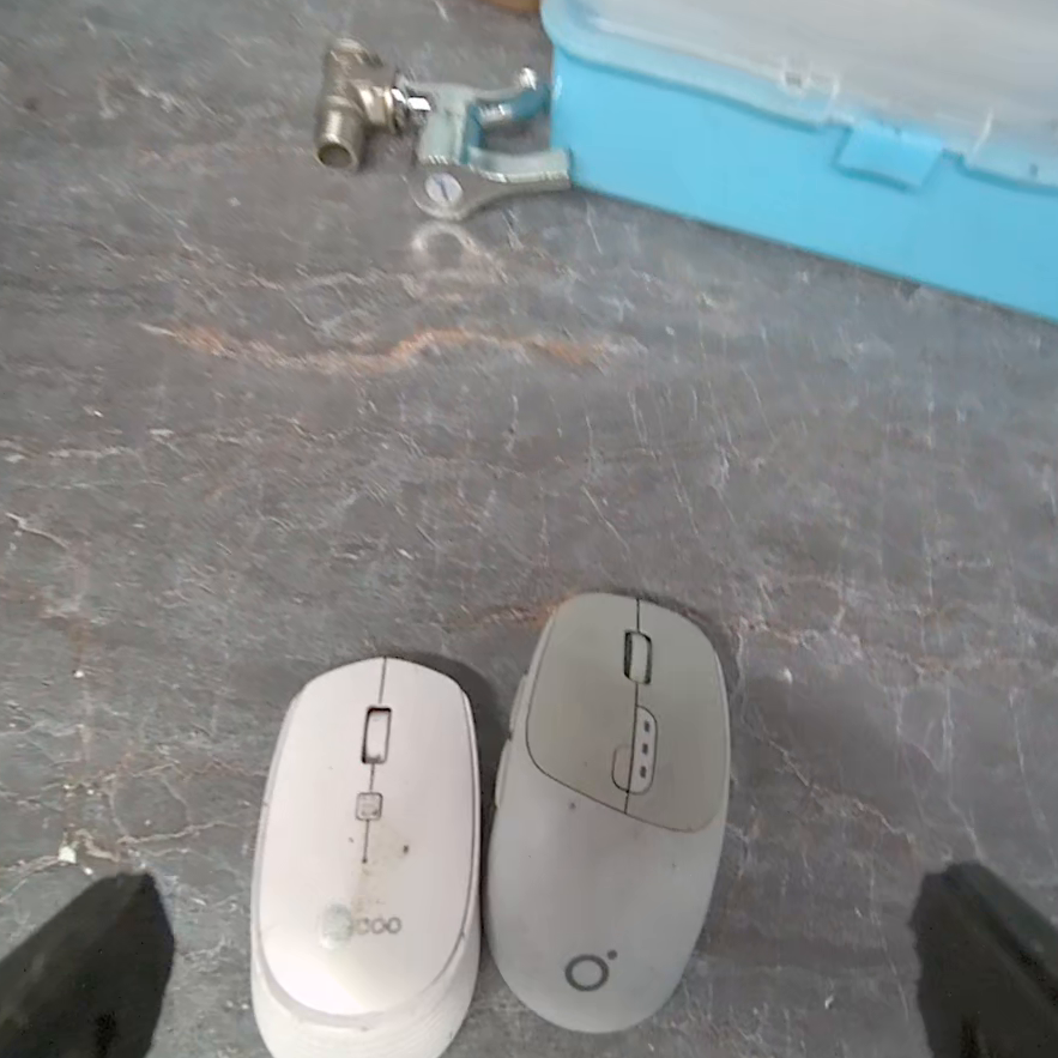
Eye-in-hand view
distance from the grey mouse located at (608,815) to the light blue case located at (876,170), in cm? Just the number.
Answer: 24.0
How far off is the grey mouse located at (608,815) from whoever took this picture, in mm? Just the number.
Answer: 207
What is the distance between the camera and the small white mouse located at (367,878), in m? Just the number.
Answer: 0.204
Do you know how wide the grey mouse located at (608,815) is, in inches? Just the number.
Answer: 2.4
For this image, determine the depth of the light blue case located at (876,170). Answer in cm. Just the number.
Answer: 30.5
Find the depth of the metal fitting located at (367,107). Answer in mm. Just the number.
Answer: 348
